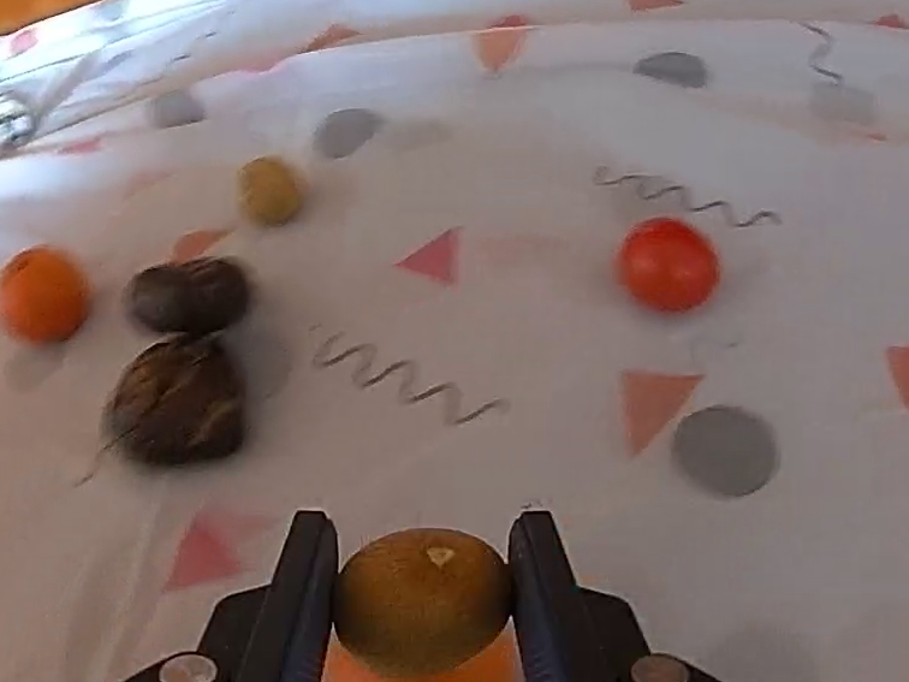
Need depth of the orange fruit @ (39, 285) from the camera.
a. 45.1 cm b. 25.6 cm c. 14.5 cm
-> b
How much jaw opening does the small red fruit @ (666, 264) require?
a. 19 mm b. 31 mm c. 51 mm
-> b
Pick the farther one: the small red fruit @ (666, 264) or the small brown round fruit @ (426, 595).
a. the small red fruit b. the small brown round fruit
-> a
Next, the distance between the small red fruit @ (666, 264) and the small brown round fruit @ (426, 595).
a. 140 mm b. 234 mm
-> a
